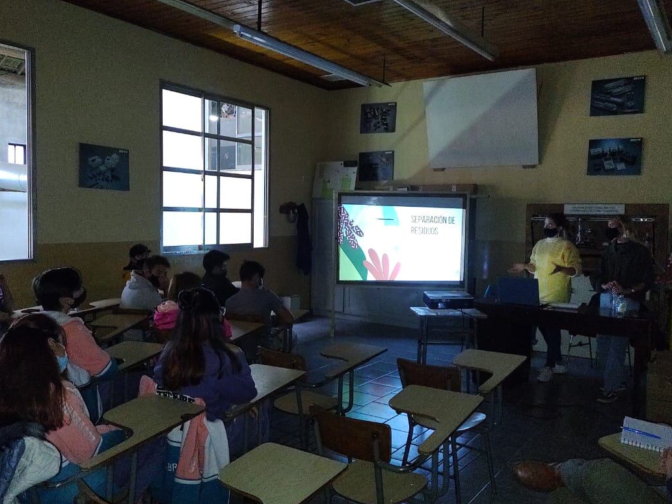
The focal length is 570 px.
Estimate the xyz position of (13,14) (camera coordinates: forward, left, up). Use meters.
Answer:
(4.57, 2.62, 1.93)

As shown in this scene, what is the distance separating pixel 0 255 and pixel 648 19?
17.5ft

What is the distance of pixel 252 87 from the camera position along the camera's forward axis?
7.04 m

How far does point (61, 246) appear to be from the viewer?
4995 millimetres

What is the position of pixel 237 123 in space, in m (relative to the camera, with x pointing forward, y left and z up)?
(7.05, 1.22, 1.59)

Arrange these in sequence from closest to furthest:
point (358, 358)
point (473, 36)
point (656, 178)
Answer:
point (358, 358)
point (473, 36)
point (656, 178)

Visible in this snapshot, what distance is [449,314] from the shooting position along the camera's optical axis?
515 centimetres

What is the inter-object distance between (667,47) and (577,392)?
115 inches

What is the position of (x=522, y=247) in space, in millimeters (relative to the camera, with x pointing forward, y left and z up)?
(6899, -2220, 54)

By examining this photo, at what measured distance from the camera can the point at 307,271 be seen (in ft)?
26.1

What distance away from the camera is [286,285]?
7.76 metres

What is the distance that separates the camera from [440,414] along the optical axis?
7.66 feet

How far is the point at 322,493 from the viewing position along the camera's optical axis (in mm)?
2826

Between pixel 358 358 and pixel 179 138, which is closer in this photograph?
pixel 358 358

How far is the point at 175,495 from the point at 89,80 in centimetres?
420

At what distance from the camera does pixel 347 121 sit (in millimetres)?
8171

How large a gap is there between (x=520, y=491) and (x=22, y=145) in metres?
4.67

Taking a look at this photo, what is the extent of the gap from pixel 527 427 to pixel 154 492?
2596 millimetres

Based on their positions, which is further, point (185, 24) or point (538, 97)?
point (538, 97)

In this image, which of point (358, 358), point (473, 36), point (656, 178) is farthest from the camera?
point (656, 178)

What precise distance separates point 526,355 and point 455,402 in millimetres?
2924

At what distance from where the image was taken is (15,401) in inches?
67.7
